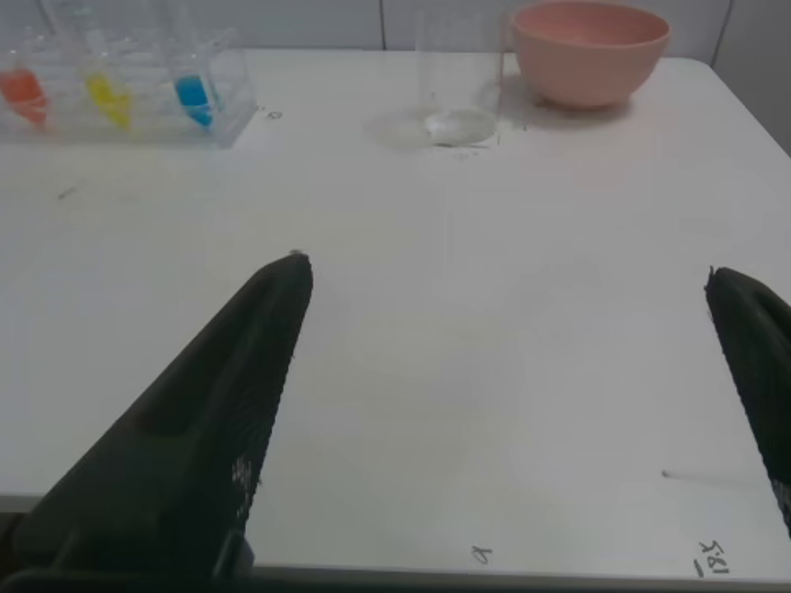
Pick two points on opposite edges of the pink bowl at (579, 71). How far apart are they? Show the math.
True size ≈ 12.8 cm
Edge pixels: (516, 54), (661, 54)
Size in pixels = 661 - 516 = 145 px
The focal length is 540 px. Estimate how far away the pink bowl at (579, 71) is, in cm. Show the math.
Distance = focal length × true size / size in pixels = 540 × 12.8 / 145 = 47.7 cm
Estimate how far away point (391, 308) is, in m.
0.317
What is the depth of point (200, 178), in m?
0.422
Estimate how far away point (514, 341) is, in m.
0.299
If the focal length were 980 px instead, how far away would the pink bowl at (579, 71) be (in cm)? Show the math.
Distance = focal length × true size / size in pixels = 980 × 12.8 / 145 = 86.5 cm
